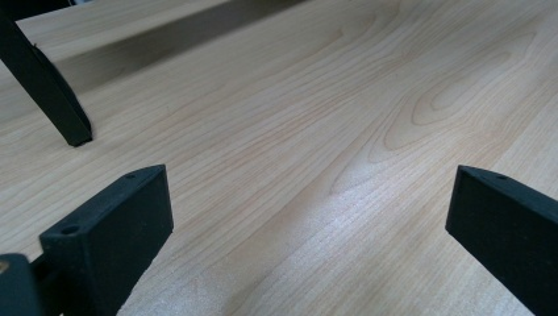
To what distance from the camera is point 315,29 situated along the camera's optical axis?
29.5 cm

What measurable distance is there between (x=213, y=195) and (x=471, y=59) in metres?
0.232

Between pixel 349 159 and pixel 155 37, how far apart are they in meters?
0.264

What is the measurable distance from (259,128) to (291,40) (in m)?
0.138

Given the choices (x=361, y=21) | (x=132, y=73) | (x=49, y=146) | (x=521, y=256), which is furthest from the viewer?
(x=361, y=21)

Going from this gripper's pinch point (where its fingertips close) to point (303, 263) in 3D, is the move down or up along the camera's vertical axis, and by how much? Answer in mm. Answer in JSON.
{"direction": "down", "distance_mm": 37}

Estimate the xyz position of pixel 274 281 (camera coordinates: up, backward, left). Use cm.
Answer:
(-5.0, -11.6, 0.2)

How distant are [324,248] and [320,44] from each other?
0.208 metres

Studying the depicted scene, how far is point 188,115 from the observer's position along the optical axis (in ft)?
0.659

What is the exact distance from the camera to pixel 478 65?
0.225 m

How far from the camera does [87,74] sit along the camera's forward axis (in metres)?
0.256

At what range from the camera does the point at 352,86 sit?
8.46 inches

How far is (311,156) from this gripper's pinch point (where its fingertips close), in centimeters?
5.3

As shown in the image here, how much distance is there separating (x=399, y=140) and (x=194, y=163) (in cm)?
12.2

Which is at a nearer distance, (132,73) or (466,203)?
(466,203)

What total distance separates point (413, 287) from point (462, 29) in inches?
10.63

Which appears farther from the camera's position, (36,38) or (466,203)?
(36,38)

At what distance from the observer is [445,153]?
160 mm

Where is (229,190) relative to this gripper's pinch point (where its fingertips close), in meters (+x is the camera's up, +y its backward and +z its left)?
(-0.009, -0.037, 0.036)

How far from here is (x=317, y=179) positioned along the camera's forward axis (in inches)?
5.98

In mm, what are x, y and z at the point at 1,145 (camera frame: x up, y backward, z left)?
(9, -188, 183)

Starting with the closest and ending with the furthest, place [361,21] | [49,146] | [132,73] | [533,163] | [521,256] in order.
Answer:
[521,256]
[533,163]
[49,146]
[132,73]
[361,21]

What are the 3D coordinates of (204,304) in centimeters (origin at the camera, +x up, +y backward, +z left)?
(-5.7, -11.1, 2.9)

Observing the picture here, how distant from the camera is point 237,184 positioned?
15.3cm

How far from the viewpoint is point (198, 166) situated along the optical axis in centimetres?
16.4

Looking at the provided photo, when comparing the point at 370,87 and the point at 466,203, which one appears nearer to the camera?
the point at 466,203

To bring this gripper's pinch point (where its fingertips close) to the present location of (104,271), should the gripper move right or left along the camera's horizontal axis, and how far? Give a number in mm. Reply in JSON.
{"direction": "left", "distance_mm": 48}
